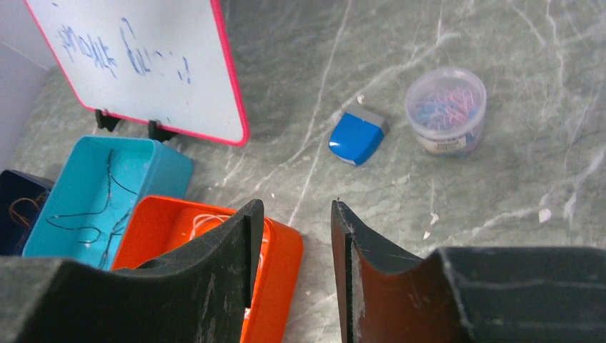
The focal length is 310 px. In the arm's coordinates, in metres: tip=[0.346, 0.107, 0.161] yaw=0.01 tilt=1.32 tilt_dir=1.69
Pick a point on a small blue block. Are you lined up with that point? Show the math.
Small blue block: at (360, 130)
Where the gripper would land if it went straight down: (371, 255)
Offset right in the image ~ 0.005 m (as if seen from straight overhead; perspective puts the point's pixel left of the landing spot)
Offset up in the image ~ 0.113 m
Image right, in the arm's axes = (cos(yaw), sin(yaw)) = (cos(0.01), sin(0.01)) = (1.000, 0.010)
Image up, in the arm's axes = (-sin(yaw), cos(yaw)) = (-0.010, 1.000)
Move = offset right * image right + offset up * image up = 0.005 * (1.000, 0.010) + 0.113 * (-0.010, 1.000) = (0.004, 0.113) m
New position = tip + move = (0.346, 0.107) + (0.004, 0.113) = (0.350, 0.220) m
Distance to move = sqrt(0.004**2 + 0.113**2) = 0.113 m
Lined up (within 0.02 m)? 0.113 >= 0.02, so no
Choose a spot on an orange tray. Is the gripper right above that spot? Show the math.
Orange tray: at (161, 230)
Where the gripper would land if it went straight down: (371, 255)
Offset right in the image ~ -0.244 m
Offset up in the image ~ 0.041 m
Image right, in the arm's axes = (cos(yaw), sin(yaw)) = (cos(0.01), sin(0.01)) = (1.000, 0.010)
Image up, in the arm's axes = (-sin(yaw), cos(yaw)) = (-0.010, 1.000)
Move = offset right * image right + offset up * image up = -0.244 * (1.000, 0.010) + 0.041 * (-0.010, 1.000) = (-0.244, 0.039) m
New position = tip + move = (0.346, 0.107) + (-0.244, 0.039) = (0.102, 0.146) m
Distance to move = sqrt((-0.244)**2 + 0.039**2) = 0.247 m
Lined up (within 0.02 m)? 0.247 >= 0.02, so no
